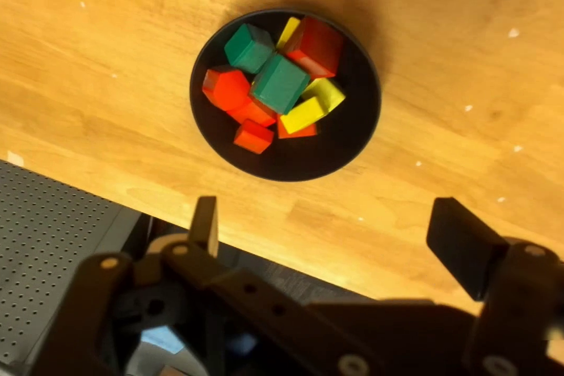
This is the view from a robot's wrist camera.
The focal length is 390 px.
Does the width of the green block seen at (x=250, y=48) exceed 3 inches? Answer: no
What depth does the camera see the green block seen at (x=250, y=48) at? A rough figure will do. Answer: ~13 inches
